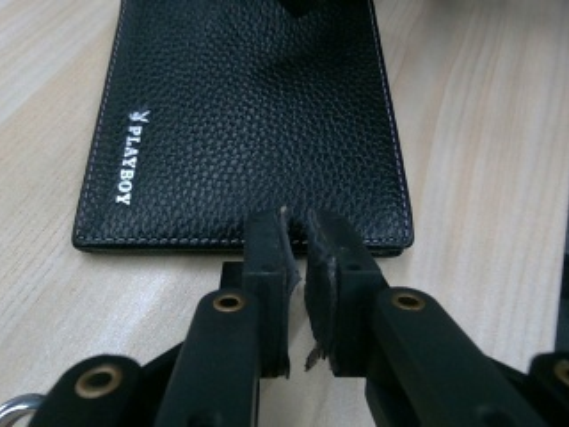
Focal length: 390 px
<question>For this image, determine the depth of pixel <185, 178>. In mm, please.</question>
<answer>114 mm</answer>
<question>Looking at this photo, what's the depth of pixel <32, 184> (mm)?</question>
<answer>120 mm</answer>
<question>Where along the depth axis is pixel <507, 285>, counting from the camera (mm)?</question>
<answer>125 mm</answer>
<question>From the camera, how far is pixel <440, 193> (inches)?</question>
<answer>5 in</answer>
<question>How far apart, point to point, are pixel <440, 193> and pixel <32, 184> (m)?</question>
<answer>0.14 m</answer>
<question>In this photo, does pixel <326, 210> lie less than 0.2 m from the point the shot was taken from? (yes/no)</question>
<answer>yes</answer>
